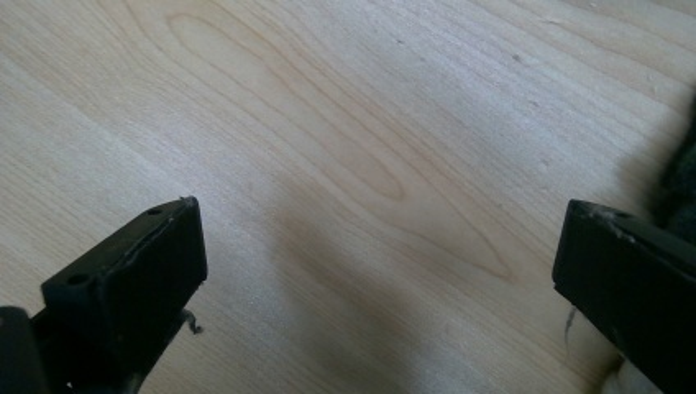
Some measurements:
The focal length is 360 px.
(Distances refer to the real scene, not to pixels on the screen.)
| Distance (point (255, 143), point (230, 123)) | 1.1 centimeters. |
| distance camera to point (511, 179) | 12.5 centimeters. |
| estimated 3D distance, point (363, 92) to point (155, 329) | 9.4 centimeters. |
| measured distance point (132, 197) to point (511, 179) | 13.7 centimeters. |
| camera-to-point (155, 329) distance | 7.1 centimeters. |
